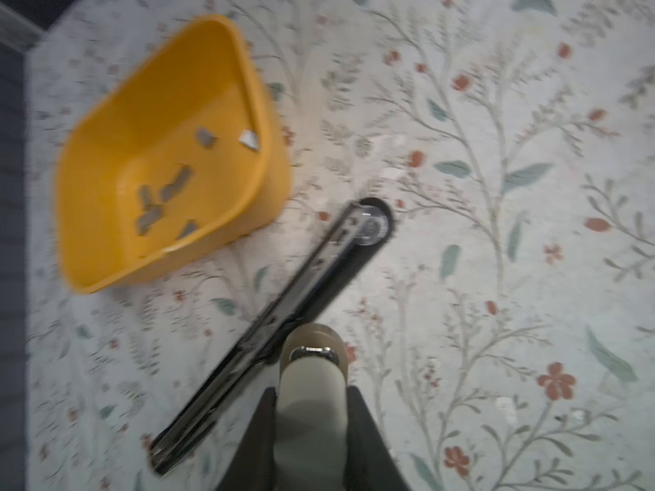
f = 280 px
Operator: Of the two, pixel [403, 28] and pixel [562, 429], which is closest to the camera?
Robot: pixel [562, 429]
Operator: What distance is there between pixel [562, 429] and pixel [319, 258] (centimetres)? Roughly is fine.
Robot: 17
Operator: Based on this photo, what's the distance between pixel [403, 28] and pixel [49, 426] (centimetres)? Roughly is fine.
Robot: 57
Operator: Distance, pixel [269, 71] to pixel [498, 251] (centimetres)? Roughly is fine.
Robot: 24
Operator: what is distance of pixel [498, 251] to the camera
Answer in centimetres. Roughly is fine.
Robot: 18
